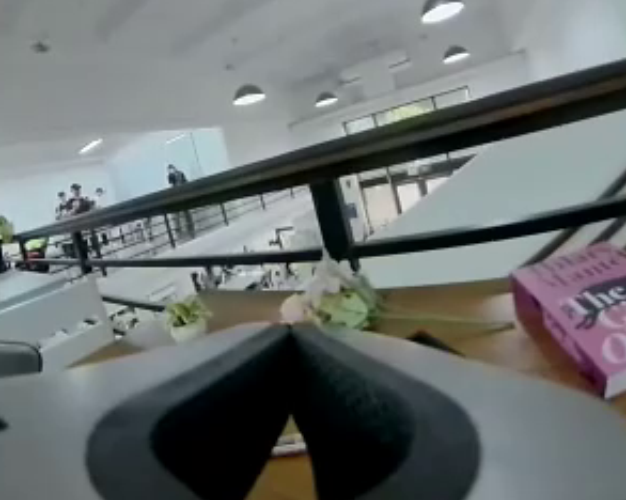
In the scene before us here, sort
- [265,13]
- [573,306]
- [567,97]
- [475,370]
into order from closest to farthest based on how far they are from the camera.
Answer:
[475,370]
[573,306]
[567,97]
[265,13]

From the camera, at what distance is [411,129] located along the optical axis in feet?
1.735

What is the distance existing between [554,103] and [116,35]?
4.869 m

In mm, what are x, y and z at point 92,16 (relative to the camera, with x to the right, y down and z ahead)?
(-2713, -2697, 2676)

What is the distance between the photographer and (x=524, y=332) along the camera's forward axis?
14.39 inches

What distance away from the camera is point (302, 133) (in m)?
6.200

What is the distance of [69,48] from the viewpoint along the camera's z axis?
286.6 cm

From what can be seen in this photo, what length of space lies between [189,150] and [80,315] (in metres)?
5.487

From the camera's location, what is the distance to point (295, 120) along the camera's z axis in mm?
6025

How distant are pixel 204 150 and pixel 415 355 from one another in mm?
6132

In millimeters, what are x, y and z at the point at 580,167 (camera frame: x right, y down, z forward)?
(1458, -357, 1443)

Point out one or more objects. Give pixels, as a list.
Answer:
- pink book (620, 315)

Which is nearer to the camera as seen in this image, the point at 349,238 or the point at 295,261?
the point at 349,238

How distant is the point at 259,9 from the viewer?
3631 millimetres

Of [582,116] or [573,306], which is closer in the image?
[573,306]

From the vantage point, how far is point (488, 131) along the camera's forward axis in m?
0.478

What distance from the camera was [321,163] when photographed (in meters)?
0.627

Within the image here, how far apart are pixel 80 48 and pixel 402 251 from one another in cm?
469.8
